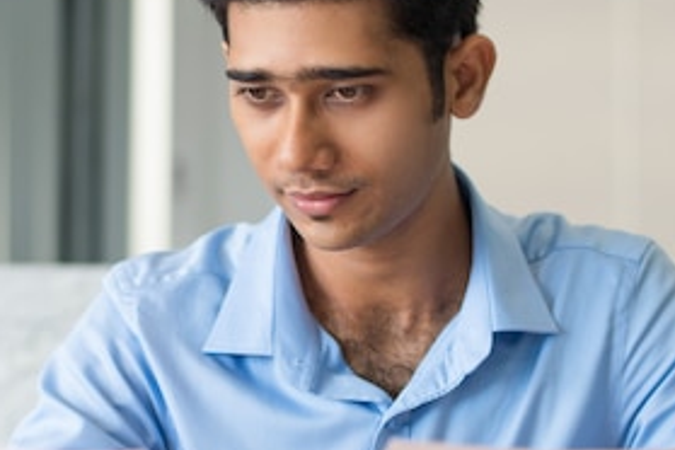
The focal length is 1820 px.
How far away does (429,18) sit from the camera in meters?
1.41

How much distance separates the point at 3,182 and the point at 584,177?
179cm

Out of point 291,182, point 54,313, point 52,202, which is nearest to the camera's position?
point 291,182

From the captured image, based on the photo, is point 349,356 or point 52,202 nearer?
point 349,356

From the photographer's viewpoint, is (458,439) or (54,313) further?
(54,313)

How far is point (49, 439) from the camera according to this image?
1.36 meters

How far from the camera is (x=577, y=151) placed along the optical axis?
18.7ft

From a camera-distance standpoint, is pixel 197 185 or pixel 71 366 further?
pixel 197 185

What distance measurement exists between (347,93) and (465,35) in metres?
0.18

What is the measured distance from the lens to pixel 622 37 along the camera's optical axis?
5.87 metres

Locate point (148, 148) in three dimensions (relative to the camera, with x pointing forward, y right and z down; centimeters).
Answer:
(578, -60, -24)

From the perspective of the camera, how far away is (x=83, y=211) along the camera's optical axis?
2545mm

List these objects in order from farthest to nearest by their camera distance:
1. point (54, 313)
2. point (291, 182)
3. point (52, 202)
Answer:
point (52, 202) → point (54, 313) → point (291, 182)

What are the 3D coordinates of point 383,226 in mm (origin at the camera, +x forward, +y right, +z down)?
(1386, 35, 1)

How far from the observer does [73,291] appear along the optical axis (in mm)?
2333

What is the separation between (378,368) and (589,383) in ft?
0.54

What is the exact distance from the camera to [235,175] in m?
5.77

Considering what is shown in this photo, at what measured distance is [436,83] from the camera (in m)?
1.43

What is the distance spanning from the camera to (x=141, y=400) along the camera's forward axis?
1435 millimetres

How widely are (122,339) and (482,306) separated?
28 centimetres

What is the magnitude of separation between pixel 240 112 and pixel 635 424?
0.41 metres

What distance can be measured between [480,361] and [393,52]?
0.80ft

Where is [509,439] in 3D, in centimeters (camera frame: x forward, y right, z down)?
(142, 13, 17)
